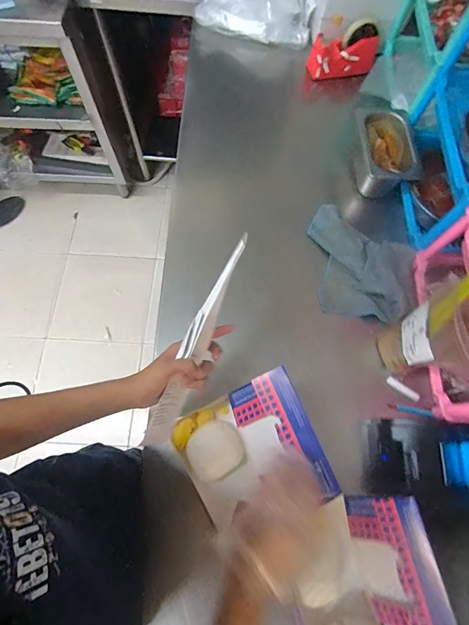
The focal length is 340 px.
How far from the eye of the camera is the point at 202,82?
0.998 metres

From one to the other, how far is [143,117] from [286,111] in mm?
734

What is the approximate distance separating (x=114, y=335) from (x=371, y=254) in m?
1.065

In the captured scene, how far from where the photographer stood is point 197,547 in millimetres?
553

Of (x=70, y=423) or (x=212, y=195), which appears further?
(x=212, y=195)

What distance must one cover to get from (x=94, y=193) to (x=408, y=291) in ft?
4.574

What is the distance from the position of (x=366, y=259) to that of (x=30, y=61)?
1.320 m

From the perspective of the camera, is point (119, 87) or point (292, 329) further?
point (119, 87)

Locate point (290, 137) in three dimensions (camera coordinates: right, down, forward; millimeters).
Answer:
(170, -532, 1036)

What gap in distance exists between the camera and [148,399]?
442mm

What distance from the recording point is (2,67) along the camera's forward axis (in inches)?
46.84

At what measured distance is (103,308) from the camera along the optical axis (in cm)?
141.8

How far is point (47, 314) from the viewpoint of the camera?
4.765ft

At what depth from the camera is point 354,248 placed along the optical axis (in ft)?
2.156

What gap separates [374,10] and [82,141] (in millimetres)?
1106

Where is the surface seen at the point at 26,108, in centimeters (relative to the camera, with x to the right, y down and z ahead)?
(-70.7, -69.2, 115.5)

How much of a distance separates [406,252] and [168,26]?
118.0 centimetres

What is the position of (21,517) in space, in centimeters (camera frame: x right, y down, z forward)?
(-14.7, 14.2, 23.5)

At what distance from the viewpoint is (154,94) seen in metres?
1.392

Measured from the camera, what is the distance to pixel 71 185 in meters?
1.497

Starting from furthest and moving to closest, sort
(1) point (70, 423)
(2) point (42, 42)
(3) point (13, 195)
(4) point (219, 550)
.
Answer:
(3) point (13, 195) → (2) point (42, 42) → (1) point (70, 423) → (4) point (219, 550)

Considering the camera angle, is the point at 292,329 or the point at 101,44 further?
the point at 101,44

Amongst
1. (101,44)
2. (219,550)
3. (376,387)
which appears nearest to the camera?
(219,550)
